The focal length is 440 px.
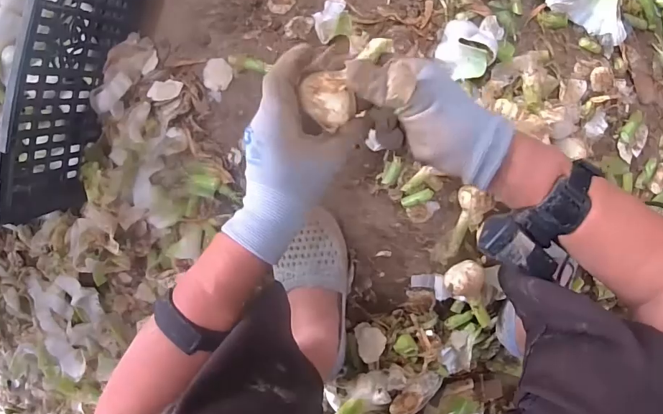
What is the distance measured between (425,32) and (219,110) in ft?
0.921

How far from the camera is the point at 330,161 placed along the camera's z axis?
1.091 feet

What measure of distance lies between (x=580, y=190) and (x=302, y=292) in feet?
1.155

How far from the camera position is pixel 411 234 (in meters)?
0.571

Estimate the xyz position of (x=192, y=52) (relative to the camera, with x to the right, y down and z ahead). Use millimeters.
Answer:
(-186, -202, 544)

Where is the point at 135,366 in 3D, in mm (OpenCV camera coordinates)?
(-154, 131, 313)

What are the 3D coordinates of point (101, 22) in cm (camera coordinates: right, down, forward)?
(-31.7, -24.3, 50.8)

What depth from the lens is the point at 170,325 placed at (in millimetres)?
323

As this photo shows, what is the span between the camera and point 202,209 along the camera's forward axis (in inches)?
22.51

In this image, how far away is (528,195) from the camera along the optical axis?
31.5cm

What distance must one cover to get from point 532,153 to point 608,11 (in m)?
0.325

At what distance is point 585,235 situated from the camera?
0.998 ft

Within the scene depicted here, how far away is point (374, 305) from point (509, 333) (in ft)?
0.637

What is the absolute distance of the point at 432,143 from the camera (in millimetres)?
327

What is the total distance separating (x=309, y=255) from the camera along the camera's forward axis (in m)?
0.538

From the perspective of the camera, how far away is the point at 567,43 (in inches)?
19.08
